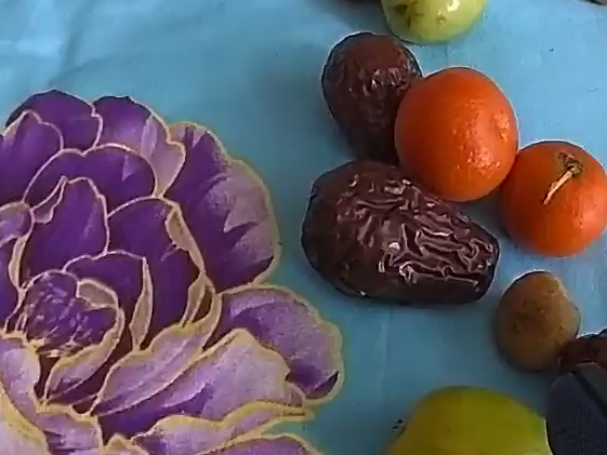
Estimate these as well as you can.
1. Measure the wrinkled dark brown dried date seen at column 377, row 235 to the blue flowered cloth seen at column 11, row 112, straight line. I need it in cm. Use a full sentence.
A string stretched from the wrinkled dark brown dried date seen at column 377, row 235 to the blue flowered cloth seen at column 11, row 112 would measure 14.1 centimetres.
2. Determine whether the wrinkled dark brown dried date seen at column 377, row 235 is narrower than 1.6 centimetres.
no
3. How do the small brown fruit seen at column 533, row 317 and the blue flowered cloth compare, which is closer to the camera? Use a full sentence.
Of the small brown fruit seen at column 533, row 317 and the blue flowered cloth, the shallower in depth is the small brown fruit.
